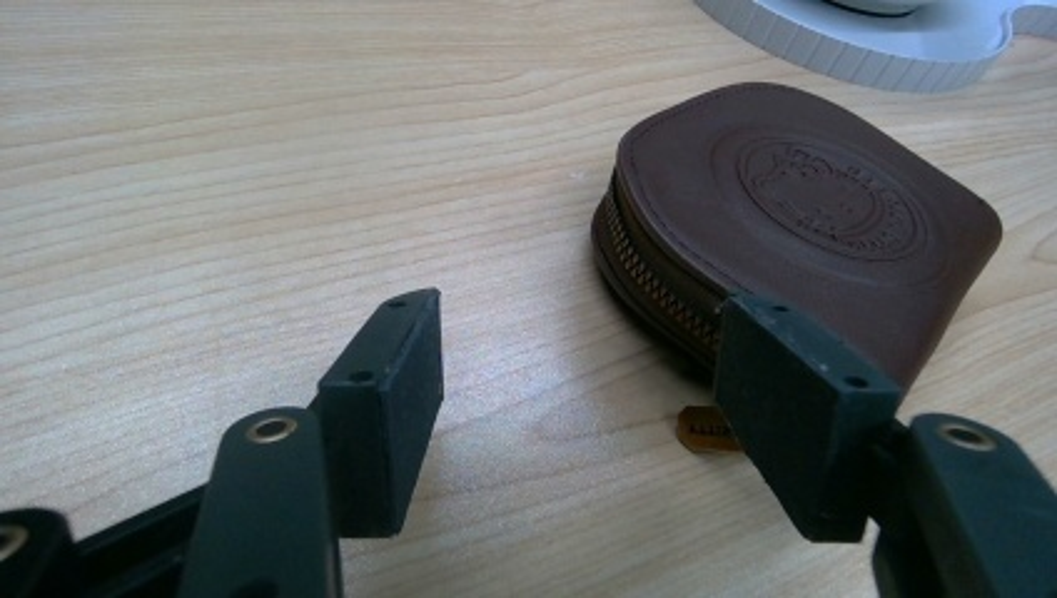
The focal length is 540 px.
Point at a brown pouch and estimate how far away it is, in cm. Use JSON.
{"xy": [771, 203], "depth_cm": 13.0}
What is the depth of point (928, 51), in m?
0.236
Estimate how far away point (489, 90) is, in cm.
19.0
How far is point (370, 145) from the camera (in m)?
0.164
